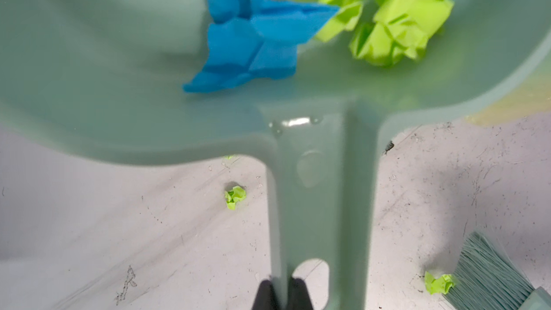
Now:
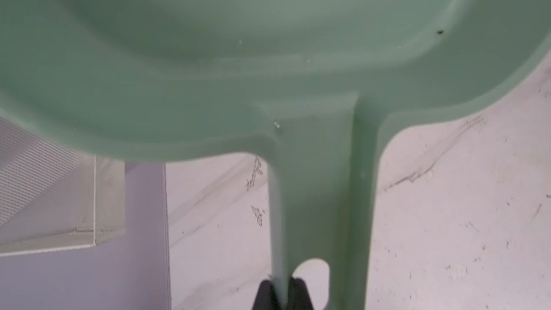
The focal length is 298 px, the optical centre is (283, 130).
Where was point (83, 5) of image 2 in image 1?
out of view
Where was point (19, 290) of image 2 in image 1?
out of view
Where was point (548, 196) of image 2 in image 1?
[380, 307]
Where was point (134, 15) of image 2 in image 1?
out of view
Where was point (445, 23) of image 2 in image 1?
out of view
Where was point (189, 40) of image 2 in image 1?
out of view
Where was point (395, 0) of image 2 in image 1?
out of view
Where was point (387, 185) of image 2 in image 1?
hidden
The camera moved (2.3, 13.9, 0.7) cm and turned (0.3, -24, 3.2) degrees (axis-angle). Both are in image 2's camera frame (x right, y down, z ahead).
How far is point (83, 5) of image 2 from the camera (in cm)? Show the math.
Match in image 1: out of view, so can't triangulate
Depth by eye ~ 8.0 cm
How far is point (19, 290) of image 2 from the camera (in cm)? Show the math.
Match in image 1: out of view, so can't triangulate
Depth by eye ~ 35.3 cm
